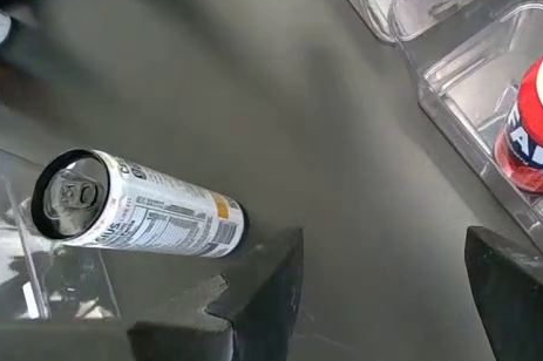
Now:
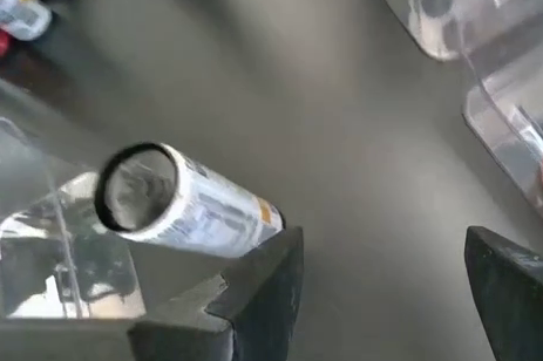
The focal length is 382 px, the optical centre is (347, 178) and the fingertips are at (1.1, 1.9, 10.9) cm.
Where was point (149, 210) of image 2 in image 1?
[87, 216]
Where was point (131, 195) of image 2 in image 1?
[67, 202]
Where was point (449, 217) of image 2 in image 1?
[416, 205]
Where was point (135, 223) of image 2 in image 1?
[75, 230]
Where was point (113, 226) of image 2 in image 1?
[54, 235]
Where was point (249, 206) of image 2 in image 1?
[200, 204]
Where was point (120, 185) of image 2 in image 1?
[57, 194]
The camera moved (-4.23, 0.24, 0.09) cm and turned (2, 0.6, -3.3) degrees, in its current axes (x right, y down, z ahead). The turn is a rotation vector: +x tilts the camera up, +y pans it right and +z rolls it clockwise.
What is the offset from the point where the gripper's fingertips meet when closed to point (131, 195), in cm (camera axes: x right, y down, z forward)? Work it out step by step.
Match in image 1: (67, 202)
Lens distortion: small
Corrected for the turn = (67, 202) rotated by (-2, -0.6, 3.3) degrees = (59, 199)
Disparity in x = 59 − 131 = -72 px
Pixels from centre = 59 − 347 = -288 px
Depth = (focal length × move right − pixels from centre × move ahead) ÷ disparity = (382 × (-4.23) − (-288) × 0.09) ÷ (-72) = (-1615.86 − (-25.92)) ÷ (-72) = -1589.94 ÷ (-72) = 22.1 cm
Right of the camera = (x − centre x) × depth ÷ focal length = (131 − 347) × 22.1 ÷ 382 = -12.5 cm
Down from the camera = (y − centre y) × depth ÷ focal length = (195 − 178) × 22.1 ÷ 382 = 1.0 cm
Offset = (right, down, depth) − fingertips = (-12.5, 1.0, 22.1) − (1.1, 1.9, 10.9) = (-13.6, -0.9, 11.2) cm
Between the fingers? no
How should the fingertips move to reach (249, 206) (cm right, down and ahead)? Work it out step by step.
Match in image 1: (200, 204)
Lens distortion: small
Corrected for the turn = (200, 204) rotated by (-2, -0.6, 3.3) degrees = (193, 209)
Disparity in x = 193 − 249 = -56 px
Pixels from centre = 193 − 347 = -154 px
Depth = (focal length × move right − pixels from centre × move ahead) ÷ disparity = (382 × (-4.23) − (-154) × 0.09) ÷ (-56) = (-1615.86 − (-13.86)) ÷ (-56) = -1602 ÷ (-56) = 28.6 cm
Right of the camera = (x − centre x) × depth ÷ focal length = (249 − 347) × 28.6 ÷ 382 = -7.3 cm
Down from the camera = (y − centre y) × depth ÷ focal length = (206 − 178) × 28.6 ÷ 382 = 2.1 cm
Offset = (right, down, depth) − fingertips = (-7.3, 2.1, 28.6) − (1.1, 1.9, 10.9) = (-8.4, 0.2, 17.7) cm
Between the fingers? no
